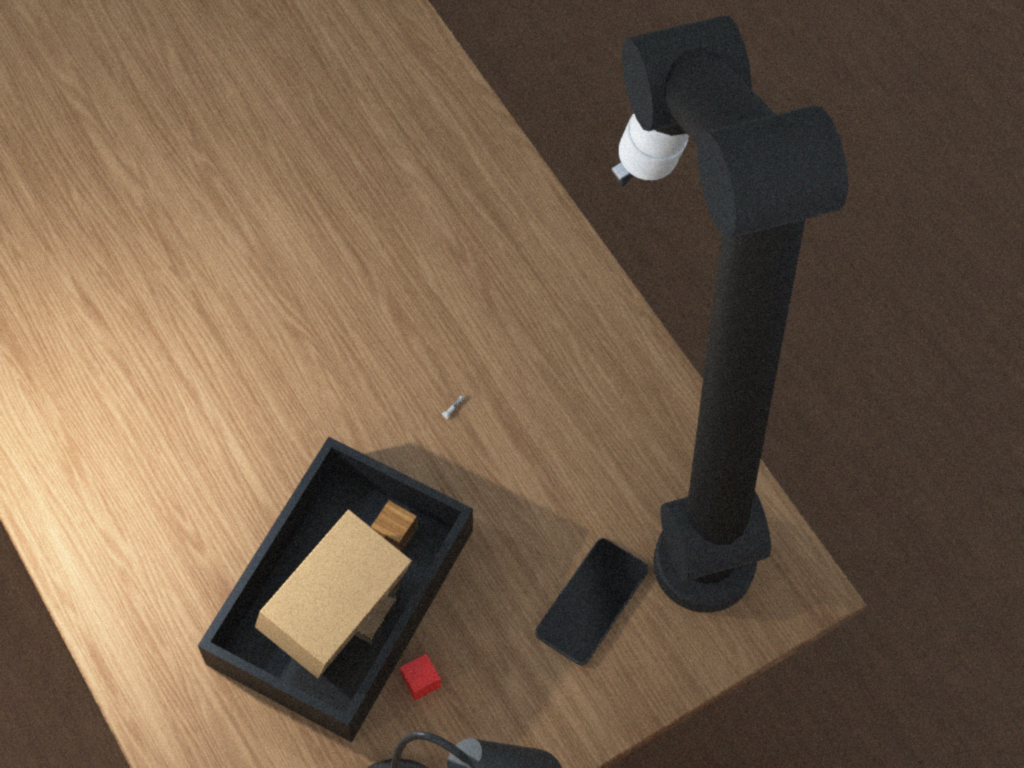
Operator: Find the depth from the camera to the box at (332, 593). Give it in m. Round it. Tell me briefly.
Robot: Estimated at 2.1 m.
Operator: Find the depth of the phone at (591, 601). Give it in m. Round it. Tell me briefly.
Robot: Estimated at 2.2 m.
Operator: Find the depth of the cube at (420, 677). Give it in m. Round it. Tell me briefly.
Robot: Estimated at 2.1 m.
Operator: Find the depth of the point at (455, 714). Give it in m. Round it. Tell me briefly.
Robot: Estimated at 2.1 m.
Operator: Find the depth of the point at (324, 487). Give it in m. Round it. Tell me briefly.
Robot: Estimated at 2.3 m.
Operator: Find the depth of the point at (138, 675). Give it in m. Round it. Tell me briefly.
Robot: Estimated at 2.1 m.
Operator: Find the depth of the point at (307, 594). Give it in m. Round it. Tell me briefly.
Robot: Somewhere near 2.1 m.
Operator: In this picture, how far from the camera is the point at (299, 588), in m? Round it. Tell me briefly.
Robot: Roughly 2.1 m.
